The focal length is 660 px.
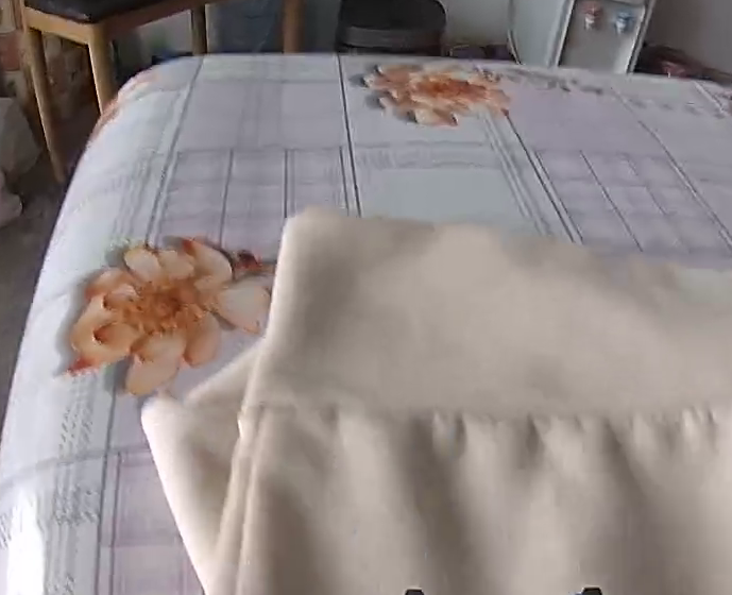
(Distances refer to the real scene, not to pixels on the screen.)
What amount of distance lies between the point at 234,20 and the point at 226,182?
129.4 cm

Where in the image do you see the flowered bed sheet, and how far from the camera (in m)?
(493,168), 0.355 m

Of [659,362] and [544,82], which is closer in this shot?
[659,362]

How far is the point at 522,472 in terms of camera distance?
171 mm

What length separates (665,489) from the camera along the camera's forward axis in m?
0.17

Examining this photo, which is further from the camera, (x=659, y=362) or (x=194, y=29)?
(x=194, y=29)

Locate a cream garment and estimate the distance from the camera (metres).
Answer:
(652, 487), 0.167 metres

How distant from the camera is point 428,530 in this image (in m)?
0.16

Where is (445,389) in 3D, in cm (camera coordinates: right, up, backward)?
(2.4, -2.7, -19.1)

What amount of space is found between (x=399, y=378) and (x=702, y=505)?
97mm

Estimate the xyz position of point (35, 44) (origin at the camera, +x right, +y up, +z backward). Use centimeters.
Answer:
(-61.6, 49.5, -103.5)

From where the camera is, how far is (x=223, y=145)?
362 mm

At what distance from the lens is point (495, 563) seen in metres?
0.16

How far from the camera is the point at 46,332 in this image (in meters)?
0.27

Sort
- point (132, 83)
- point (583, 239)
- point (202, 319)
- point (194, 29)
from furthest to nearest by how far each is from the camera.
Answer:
1. point (194, 29)
2. point (132, 83)
3. point (583, 239)
4. point (202, 319)

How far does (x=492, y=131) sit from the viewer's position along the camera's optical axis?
38.9 cm

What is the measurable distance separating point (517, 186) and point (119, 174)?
8.57 inches

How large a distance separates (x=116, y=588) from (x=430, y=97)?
348 millimetres

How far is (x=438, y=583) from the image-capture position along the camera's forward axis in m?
0.15
